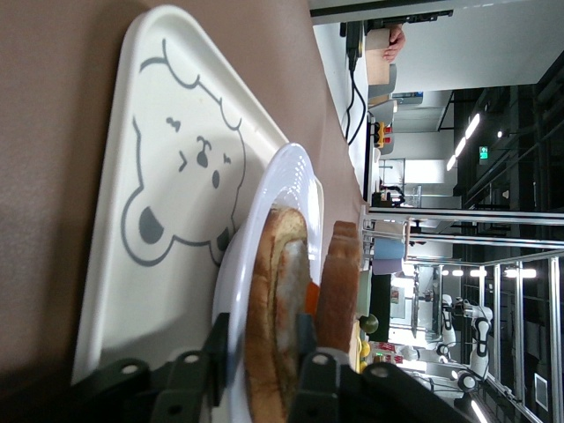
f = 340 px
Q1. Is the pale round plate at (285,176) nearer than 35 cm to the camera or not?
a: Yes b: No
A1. a

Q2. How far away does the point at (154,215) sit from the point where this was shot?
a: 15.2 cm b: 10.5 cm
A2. a

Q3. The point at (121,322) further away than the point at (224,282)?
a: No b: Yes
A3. a

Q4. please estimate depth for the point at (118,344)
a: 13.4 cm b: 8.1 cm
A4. a

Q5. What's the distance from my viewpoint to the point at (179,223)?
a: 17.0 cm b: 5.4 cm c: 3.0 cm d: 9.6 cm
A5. a

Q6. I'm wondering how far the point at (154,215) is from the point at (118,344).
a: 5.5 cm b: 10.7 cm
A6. a

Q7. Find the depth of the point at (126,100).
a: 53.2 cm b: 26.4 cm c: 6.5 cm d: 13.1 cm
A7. d

